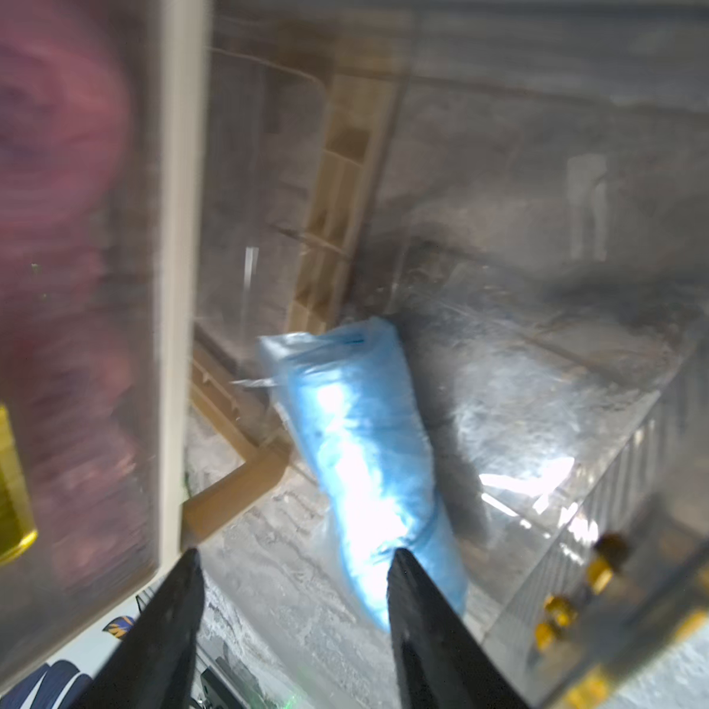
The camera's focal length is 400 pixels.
Estimate the sideways and vertical offset of the blue roll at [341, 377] from the gripper's line of sight. Measure in cm. Answer in a sentence.
Correction is 1.2 cm right and 2.5 cm up.
How far should I advance the hand so its fingertips are level with the blue roll? Measure in cm. Tell me briefly.
4.4 cm in the pointing direction.
